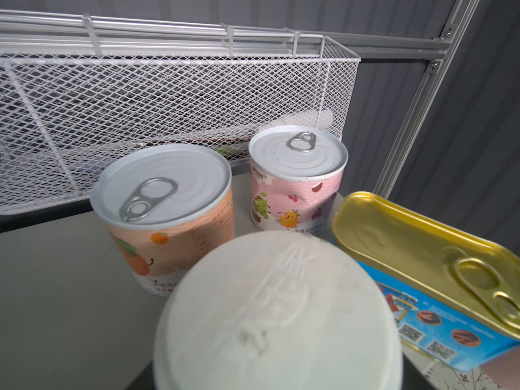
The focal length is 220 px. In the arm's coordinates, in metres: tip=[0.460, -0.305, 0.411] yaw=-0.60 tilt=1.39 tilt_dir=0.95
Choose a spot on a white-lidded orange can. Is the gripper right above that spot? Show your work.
White-lidded orange can: at (161, 200)
Going straight down, the gripper lands at: (269, 368)
Error right in the picture ~ -0.062 m
Error up in the picture ~ 0.052 m
Picture right, in the arm's axes = (cos(yaw), sin(yaw)) = (cos(-0.60), sin(-0.60)) = (0.825, -0.565)
Picture up, in the arm's axes = (-sin(yaw), cos(yaw)) = (0.565, 0.825)
Move = error right * picture right + error up * picture up = -0.062 * (0.825, -0.565) + 0.052 * (0.565, 0.825) = (-0.022, 0.078) m
Target = tip + move = (0.460, -0.305) + (-0.022, 0.078) = (0.438, -0.227) m
Distance to move = sqrt((-0.022)**2 + 0.078**2) = 0.081 m
Lined up (within 0.02 m)? 0.081 >= 0.02, so no
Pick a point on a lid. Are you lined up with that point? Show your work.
Lid: at (468, 272)
Going straight down, the gripper lands at: (269, 368)
Error right in the picture ~ 0.098 m
Error up in the picture ~ 0.023 m
Picture right, in the arm's axes = (cos(yaw), sin(yaw)) = (cos(-0.60), sin(-0.60)) = (0.825, -0.565)
Picture up, in the arm's axes = (-sin(yaw), cos(yaw)) = (0.565, 0.825)
Move = error right * picture right + error up * picture up = 0.098 * (0.825, -0.565) + 0.023 * (0.565, 0.825) = (0.094, -0.036) m
Target = tip + move = (0.460, -0.305) + (0.094, -0.036) = (0.554, -0.341) m
Distance to move = sqrt(0.094**2 + (-0.036)**2) = 0.101 m
Lined up (within 0.02 m)? 0.101 >= 0.02, so no
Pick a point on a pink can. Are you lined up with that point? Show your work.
Pink can: at (298, 155)
Going straight down, the gripper lands at: (269, 368)
Error right in the picture ~ 0.016 m
Error up in the picture ~ 0.107 m
Picture right, in the arm's axes = (cos(yaw), sin(yaw)) = (cos(-0.60), sin(-0.60)) = (0.825, -0.565)
Picture up, in the arm's axes = (-sin(yaw), cos(yaw)) = (0.565, 0.825)
Move = error right * picture right + error up * picture up = 0.016 * (0.825, -0.565) + 0.107 * (0.565, 0.825) = (0.074, 0.079) m
Target = tip + move = (0.460, -0.305) + (0.074, 0.079) = (0.534, -0.226) m
Distance to move = sqrt(0.074**2 + 0.079**2) = 0.108 m
Lined up (within 0.02 m)? 0.108 >= 0.02, so no
